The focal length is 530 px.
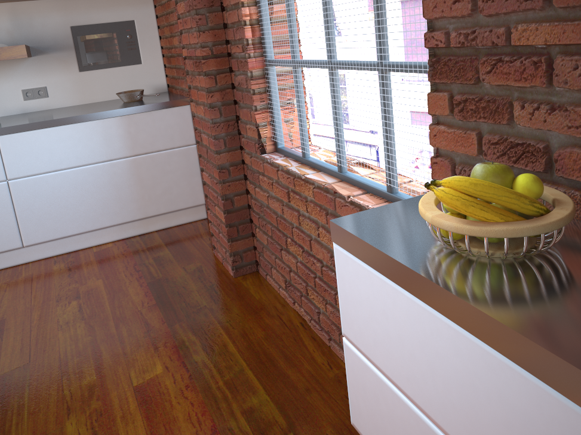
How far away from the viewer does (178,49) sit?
3439mm

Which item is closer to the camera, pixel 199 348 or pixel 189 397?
pixel 189 397

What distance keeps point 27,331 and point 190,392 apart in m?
1.04

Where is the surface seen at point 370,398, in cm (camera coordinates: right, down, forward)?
(16, 35, 109)

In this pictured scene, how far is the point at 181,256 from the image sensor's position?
3.17 m

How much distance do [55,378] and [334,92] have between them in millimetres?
1574

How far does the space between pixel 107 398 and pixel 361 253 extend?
146 centimetres

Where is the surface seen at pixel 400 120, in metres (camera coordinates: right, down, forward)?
(1.36, -1.19, 6.39)

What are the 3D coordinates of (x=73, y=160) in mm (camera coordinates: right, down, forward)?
(-1359, -358, 3266)

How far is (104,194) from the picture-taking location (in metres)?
3.40

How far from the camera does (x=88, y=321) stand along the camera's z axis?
2575 mm

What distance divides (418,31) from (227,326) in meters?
4.55

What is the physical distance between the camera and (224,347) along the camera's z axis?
2.25m

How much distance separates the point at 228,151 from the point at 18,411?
1.38 meters

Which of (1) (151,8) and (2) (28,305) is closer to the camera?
(2) (28,305)

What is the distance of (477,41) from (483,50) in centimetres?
2

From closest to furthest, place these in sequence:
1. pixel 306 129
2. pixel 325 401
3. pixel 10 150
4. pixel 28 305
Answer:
pixel 325 401 → pixel 306 129 → pixel 28 305 → pixel 10 150

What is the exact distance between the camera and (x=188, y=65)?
2.69m

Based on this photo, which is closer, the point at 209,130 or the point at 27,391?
the point at 27,391

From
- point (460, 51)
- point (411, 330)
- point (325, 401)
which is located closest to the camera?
point (411, 330)

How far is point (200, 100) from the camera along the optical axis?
8.62ft

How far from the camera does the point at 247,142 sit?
8.29 ft

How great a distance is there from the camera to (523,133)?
996 millimetres
